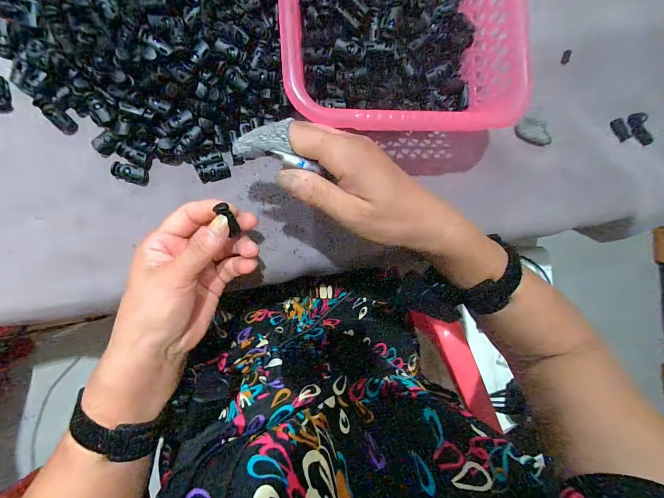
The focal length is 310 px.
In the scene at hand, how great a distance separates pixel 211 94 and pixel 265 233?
0.430ft

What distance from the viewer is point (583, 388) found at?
263 millimetres

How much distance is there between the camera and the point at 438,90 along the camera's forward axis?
0.303m

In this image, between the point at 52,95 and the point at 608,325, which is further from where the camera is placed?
the point at 608,325

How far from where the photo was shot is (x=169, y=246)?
24.3 cm

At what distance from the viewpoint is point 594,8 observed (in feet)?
1.224

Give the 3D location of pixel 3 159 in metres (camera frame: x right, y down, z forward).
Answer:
(-0.279, -0.076, 0.261)

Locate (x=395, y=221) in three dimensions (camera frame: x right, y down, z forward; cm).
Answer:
(4.5, -1.9, 21.9)

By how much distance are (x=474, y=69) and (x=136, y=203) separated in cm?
35.4

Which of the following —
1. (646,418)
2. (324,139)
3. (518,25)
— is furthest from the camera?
(518,25)

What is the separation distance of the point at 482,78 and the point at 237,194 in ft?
0.879

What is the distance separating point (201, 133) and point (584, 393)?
1.297ft

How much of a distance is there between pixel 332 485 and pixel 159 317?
0.160 metres

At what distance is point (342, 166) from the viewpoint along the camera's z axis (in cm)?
20.6

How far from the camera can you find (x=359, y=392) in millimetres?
310

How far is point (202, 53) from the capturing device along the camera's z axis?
0.856 feet

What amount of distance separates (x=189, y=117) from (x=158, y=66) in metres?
0.043

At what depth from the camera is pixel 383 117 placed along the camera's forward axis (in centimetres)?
24.5

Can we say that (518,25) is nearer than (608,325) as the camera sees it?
Yes

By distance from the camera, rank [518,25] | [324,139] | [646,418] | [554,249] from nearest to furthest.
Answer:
1. [324,139]
2. [646,418]
3. [518,25]
4. [554,249]

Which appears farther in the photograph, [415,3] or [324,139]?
[415,3]

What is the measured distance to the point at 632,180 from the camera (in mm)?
408

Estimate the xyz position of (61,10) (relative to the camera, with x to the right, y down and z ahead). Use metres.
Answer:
(-0.212, -0.187, 0.240)
